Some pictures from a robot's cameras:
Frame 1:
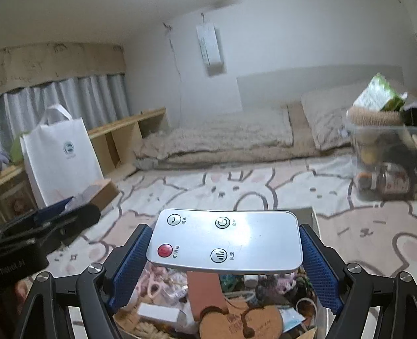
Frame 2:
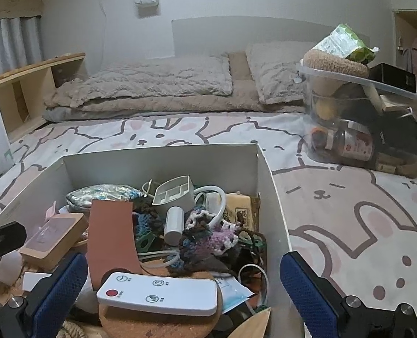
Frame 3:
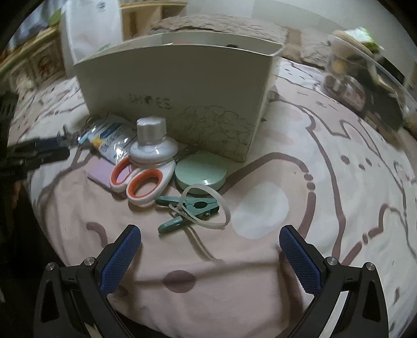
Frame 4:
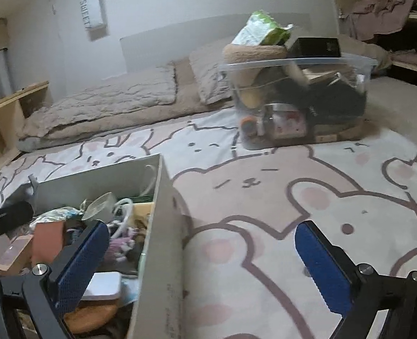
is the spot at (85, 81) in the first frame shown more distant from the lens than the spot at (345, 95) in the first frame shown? yes
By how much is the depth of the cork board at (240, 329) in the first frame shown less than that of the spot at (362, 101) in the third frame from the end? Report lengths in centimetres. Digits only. 21
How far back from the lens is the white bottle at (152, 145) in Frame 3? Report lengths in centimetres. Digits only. 15
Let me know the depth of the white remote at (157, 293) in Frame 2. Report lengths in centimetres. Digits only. 14
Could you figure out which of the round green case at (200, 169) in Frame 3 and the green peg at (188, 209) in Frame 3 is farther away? round green case
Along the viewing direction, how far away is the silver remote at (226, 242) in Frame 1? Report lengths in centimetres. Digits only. 10
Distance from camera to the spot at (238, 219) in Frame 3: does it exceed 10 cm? yes
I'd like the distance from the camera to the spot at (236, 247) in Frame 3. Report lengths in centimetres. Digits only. 11
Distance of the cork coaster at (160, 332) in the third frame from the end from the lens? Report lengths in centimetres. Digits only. 12
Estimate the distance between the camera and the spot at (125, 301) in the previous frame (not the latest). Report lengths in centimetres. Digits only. 8
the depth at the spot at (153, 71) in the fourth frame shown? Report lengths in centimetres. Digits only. 97
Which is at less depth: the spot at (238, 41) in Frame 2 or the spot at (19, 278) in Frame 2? spot at (19, 278) in Frame 2
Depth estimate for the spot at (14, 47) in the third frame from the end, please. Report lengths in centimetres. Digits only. 80
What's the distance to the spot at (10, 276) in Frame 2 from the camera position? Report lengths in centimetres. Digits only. 15
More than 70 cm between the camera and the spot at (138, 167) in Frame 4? no
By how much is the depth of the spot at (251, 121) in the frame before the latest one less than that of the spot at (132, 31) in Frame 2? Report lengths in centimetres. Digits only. 93
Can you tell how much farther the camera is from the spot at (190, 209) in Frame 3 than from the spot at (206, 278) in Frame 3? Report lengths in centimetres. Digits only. 3
